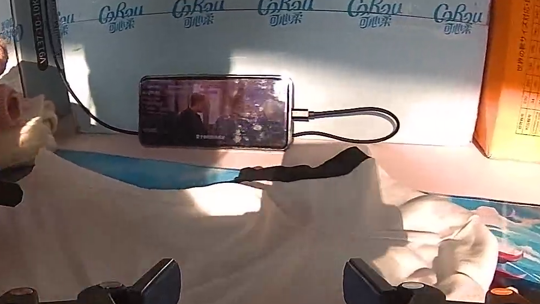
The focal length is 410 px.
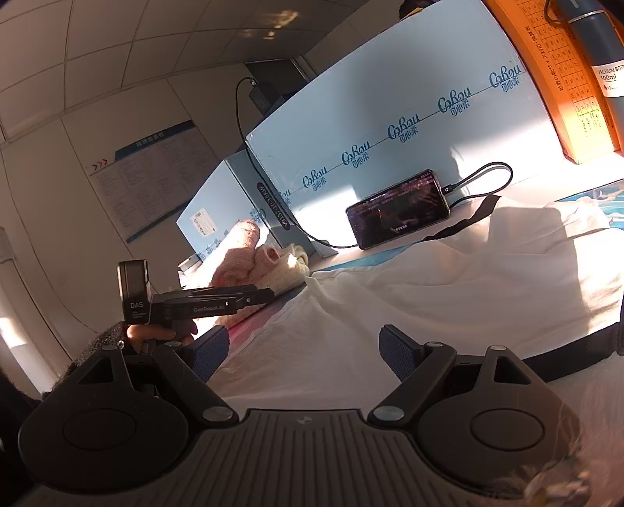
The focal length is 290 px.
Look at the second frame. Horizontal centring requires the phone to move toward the left.
